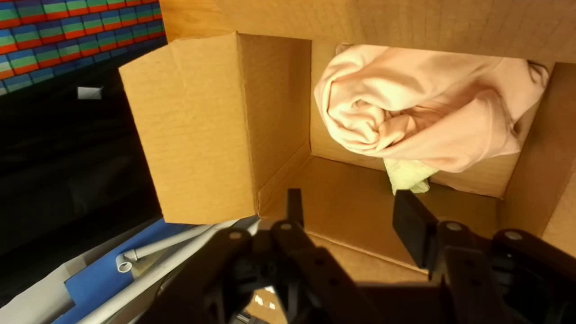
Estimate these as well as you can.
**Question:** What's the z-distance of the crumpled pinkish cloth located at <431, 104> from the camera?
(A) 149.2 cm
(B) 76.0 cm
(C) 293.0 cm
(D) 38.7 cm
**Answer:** (D)

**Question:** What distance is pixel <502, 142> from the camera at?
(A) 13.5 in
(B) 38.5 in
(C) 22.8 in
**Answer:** (A)

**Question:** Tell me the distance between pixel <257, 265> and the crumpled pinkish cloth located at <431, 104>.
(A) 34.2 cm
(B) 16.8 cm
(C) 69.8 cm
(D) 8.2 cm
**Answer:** (A)

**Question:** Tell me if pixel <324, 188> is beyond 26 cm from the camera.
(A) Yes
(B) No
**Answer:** (A)

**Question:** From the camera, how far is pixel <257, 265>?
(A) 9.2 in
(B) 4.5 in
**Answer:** (B)

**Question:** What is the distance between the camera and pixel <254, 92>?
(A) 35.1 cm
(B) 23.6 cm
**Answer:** (A)

